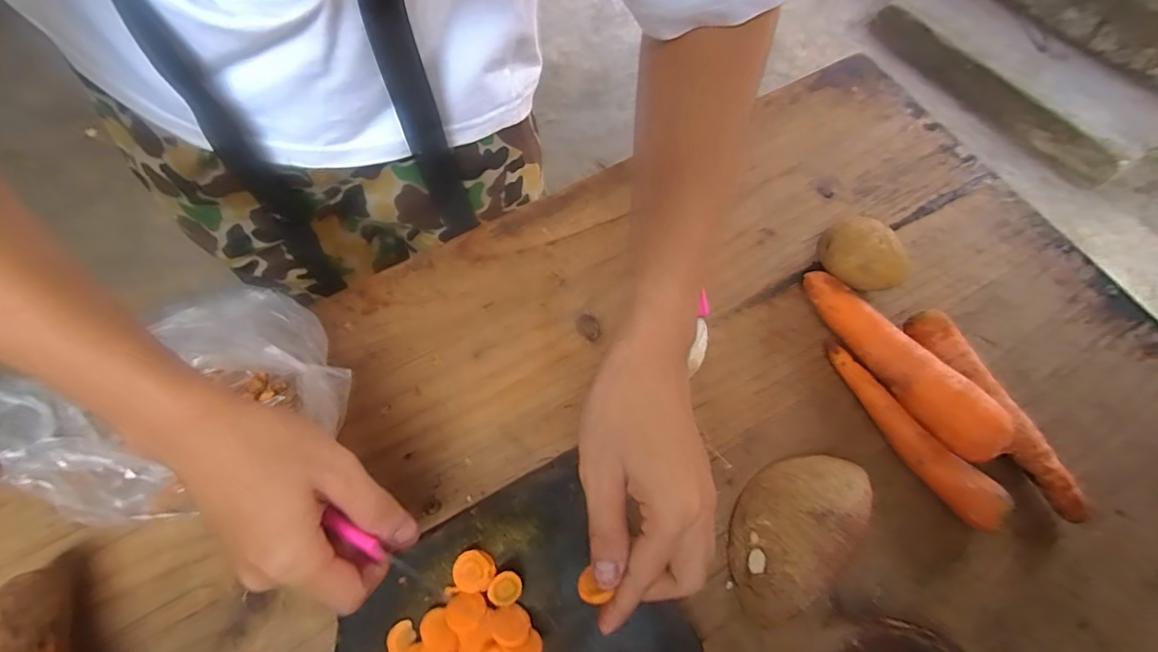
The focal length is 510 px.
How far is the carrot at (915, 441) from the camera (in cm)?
34.6
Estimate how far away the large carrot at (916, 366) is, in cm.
36.3
